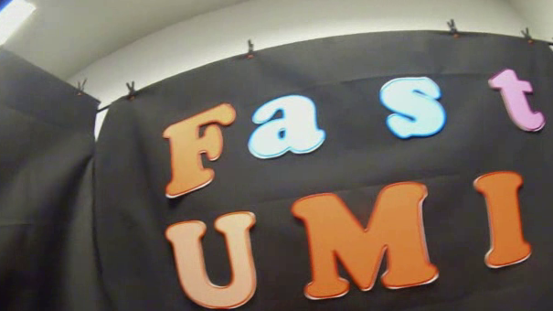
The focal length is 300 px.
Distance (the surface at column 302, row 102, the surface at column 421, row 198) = 50.8 cm
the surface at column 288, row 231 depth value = 78.6 cm
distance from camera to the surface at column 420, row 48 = 94.9 cm
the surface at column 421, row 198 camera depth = 72.2 cm
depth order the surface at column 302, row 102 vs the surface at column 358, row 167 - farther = the surface at column 302, row 102
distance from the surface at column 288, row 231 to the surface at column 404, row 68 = 73.7 cm
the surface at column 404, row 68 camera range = 92.5 cm
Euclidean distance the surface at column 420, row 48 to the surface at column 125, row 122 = 119.0 cm
